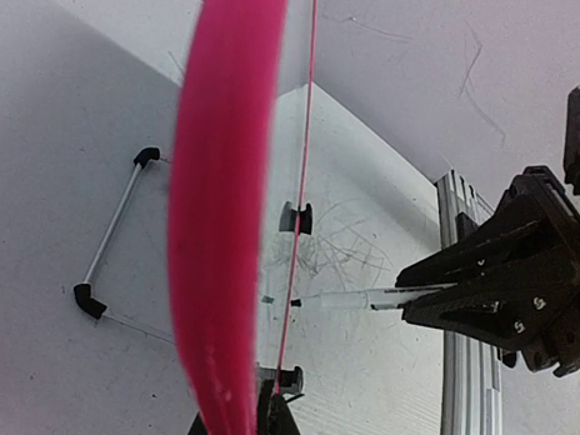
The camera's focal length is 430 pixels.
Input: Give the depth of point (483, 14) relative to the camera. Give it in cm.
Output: 53.6 cm
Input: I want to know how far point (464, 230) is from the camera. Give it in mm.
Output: 614 mm
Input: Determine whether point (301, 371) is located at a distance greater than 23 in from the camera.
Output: nope
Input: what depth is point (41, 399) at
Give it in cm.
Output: 20.1 cm
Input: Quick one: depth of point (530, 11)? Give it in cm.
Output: 51.5 cm
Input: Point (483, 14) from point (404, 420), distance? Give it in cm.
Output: 54.4 cm
